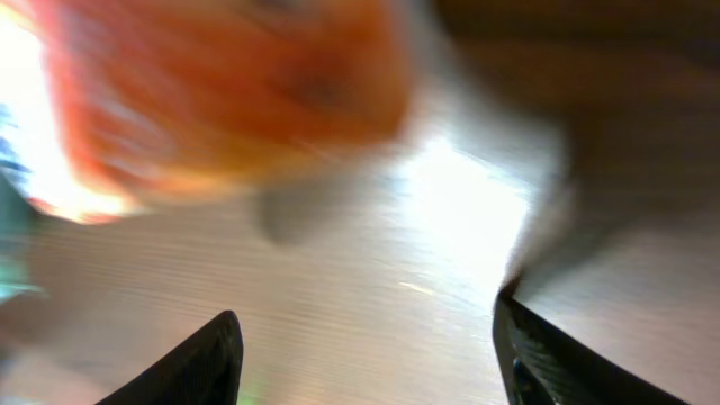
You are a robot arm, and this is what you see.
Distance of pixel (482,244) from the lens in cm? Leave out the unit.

8.2

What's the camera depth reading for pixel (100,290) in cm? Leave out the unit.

16.7

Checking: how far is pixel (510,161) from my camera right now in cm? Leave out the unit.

6.6

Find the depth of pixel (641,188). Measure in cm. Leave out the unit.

6.3

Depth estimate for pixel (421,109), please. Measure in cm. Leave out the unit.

6.5

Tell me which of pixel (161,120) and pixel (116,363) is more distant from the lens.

pixel (116,363)

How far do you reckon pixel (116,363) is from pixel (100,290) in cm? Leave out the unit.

11.9

